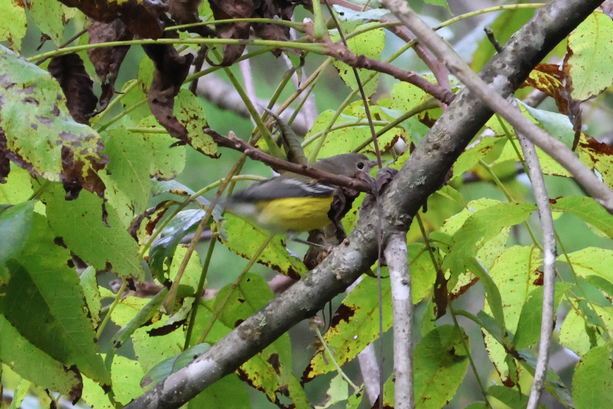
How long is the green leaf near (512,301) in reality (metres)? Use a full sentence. Lengthwise, the green leaf near (512,301) comes in at around 0.091 metres.
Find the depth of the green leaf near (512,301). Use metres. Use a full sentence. The green leaf near (512,301) appears at a camera distance of 0.629 metres.
